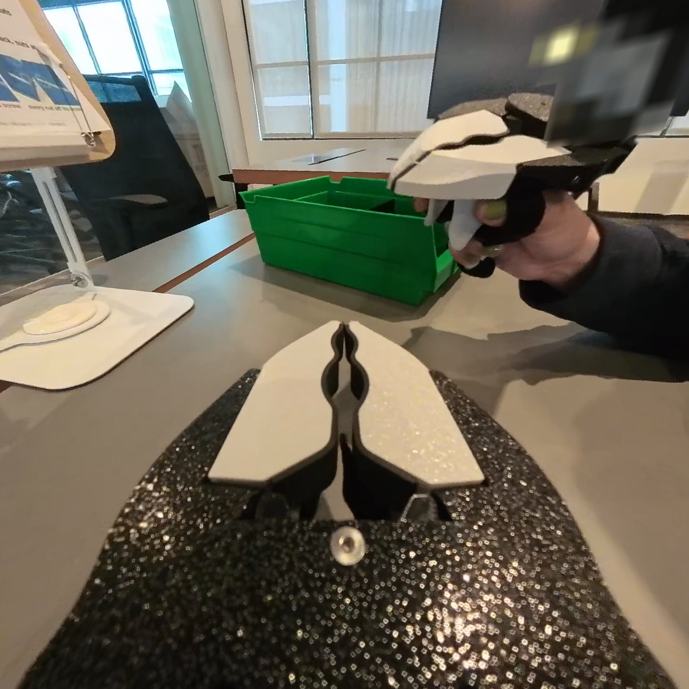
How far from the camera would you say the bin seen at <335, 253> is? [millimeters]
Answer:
Approximately 372 millimeters.
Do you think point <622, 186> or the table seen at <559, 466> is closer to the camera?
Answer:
It looks like the table seen at <559, 466> is nearer.
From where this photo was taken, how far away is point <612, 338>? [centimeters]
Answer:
29.4 centimeters from the camera.
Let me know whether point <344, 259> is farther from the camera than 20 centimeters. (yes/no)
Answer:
Yes.
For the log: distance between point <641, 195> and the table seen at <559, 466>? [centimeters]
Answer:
Around 446.3 centimeters, point to point.
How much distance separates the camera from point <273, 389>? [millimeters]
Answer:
The depth is 88 millimeters.
